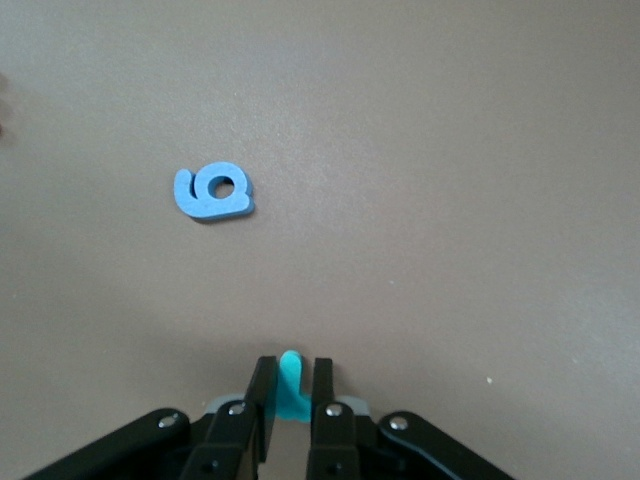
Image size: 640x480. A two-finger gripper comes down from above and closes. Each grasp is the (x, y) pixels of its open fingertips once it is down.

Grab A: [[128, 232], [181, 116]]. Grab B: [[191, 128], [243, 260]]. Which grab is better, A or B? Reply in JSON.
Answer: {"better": "B", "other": "misses"}

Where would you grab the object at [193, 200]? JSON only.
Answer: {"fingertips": [[210, 143], [220, 243]]}

